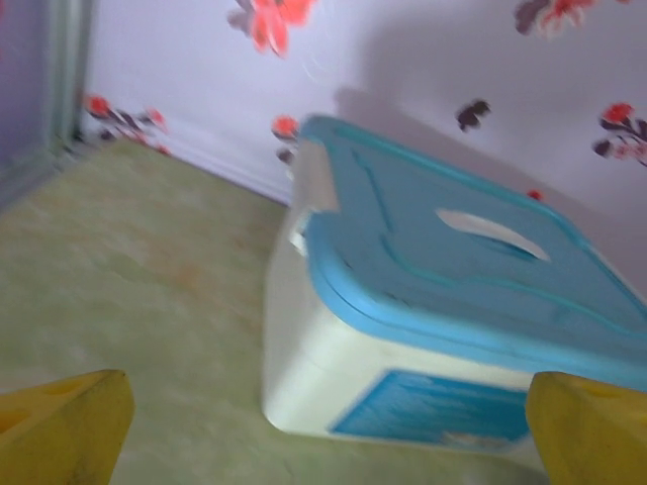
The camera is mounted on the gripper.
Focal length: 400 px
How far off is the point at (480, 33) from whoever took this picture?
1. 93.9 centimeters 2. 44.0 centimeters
2

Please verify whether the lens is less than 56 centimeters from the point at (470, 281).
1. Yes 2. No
1

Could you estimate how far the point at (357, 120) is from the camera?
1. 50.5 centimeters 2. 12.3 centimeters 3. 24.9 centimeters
1

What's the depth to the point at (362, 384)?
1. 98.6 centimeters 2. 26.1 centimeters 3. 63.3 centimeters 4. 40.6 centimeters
2

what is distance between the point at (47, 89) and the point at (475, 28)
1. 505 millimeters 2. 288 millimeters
1

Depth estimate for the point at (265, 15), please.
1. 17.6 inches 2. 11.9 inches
1

